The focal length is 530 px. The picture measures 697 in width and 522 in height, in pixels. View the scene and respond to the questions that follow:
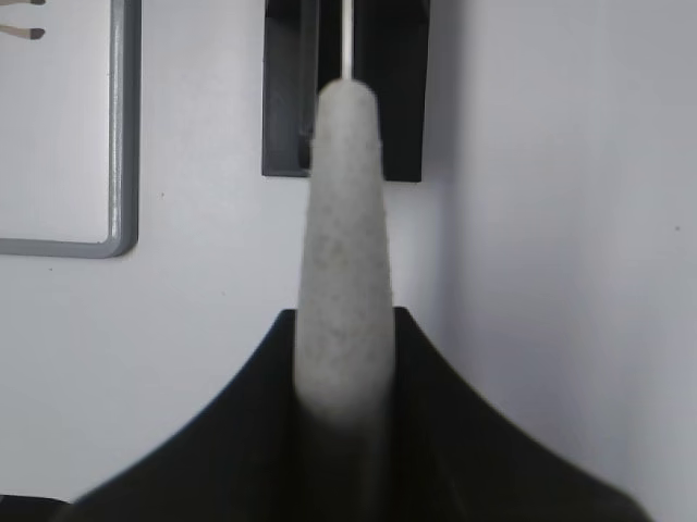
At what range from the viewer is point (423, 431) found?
0.242ft

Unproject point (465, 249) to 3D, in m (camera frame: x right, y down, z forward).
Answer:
(0.057, 0.004, 0.265)

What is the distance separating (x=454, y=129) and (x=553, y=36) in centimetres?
6.3

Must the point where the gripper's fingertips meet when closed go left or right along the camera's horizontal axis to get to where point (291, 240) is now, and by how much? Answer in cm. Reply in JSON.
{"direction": "left", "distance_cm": 2.8}

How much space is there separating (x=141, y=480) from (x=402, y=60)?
225 millimetres

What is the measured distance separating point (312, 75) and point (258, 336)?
0.535 ft

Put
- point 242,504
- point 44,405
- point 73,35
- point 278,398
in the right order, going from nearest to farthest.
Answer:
1. point 242,504
2. point 278,398
3. point 73,35
4. point 44,405

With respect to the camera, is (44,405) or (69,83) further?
(44,405)

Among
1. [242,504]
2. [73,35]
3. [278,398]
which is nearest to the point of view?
[242,504]

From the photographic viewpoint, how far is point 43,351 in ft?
0.886

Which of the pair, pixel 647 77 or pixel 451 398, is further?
pixel 647 77

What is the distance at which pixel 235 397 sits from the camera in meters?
0.083

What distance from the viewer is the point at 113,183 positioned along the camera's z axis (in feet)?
0.837

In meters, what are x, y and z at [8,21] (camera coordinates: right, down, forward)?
(-0.158, -0.101, 0.247)

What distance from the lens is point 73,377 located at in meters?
0.271

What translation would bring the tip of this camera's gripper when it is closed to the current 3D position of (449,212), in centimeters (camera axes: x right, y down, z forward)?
(5.0, -3.9, 14.2)

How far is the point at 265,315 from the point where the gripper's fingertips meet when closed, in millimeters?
154

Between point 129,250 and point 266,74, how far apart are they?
0.358 feet

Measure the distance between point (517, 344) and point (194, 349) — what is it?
0.163 metres

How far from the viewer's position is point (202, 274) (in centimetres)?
26.6

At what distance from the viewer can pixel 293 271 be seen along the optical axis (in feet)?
0.873

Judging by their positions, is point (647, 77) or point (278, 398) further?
point (647, 77)

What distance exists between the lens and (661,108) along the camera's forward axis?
0.258 metres

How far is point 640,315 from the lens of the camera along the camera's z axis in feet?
0.879

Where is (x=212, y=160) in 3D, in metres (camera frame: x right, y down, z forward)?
(-0.067, -0.039, 0.261)

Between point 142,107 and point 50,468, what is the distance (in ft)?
0.623

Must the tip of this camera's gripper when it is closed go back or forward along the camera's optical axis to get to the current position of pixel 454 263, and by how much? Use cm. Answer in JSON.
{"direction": "forward", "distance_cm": 14.4}
